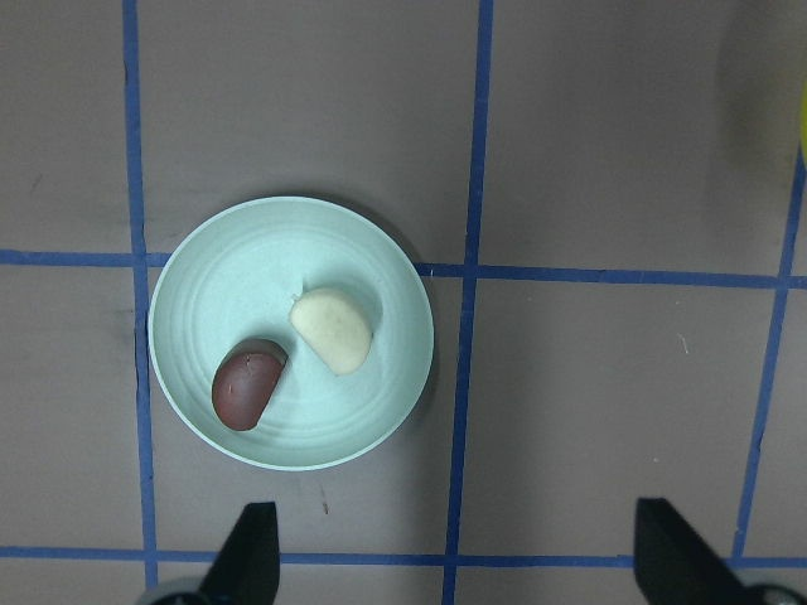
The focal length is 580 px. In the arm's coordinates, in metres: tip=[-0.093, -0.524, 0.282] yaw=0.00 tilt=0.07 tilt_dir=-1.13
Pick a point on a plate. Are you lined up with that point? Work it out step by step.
Plate: pixel (231, 282)
Spot straight below the gripper: (412, 319)
Gap right in the image ≈ -0.132 m
Gap up in the image ≈ 0.029 m
Image right, in the arm's axes = (cos(yaw), sin(yaw)) = (cos(0.00), sin(0.00)) = (1.000, 0.000)
Image up, in the arm's axes = (-sin(yaw), cos(yaw)) = (0.000, 1.000)
Move = gap right * image right + gap up * image up = -0.132 * (1.000, 0.000) + 0.029 * (0.000, 1.000) = (-0.132, 0.029) m
New position = tip + move = (-0.093, -0.524) + (-0.132, 0.029) = (-0.225, -0.495) m
Distance to move = sqrt((-0.132)^2 + 0.029^2) = 0.135 m
Lined up (within 0.02 m)? 0.135 >= 0.02, so no
